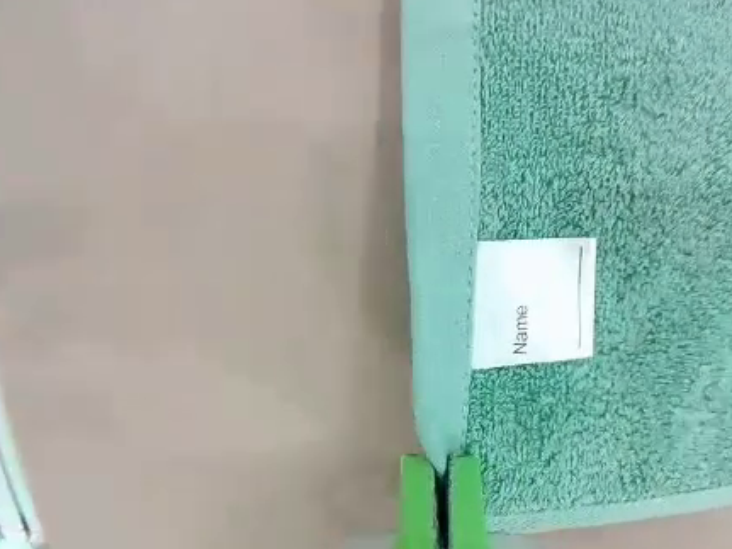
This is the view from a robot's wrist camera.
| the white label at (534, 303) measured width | 3.1 cm |
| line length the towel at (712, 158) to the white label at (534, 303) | 6.0 cm |
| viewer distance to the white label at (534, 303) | 15.2 cm |
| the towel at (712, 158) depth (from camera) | 14.4 cm |
